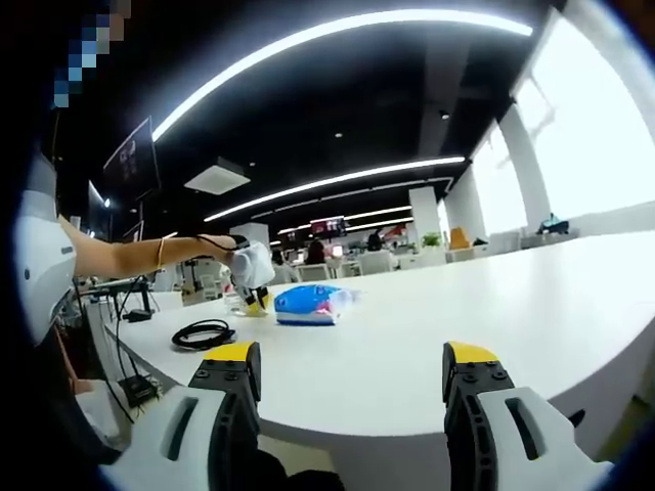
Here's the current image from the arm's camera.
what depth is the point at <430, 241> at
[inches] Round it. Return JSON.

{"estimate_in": 155}

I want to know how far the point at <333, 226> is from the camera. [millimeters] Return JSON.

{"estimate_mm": 5278}

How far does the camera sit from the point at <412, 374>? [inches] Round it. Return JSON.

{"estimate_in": 7}

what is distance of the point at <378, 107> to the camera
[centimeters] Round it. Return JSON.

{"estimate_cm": 282}

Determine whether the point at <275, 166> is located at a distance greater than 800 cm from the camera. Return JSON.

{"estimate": false}

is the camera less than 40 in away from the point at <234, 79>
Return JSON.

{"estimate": false}

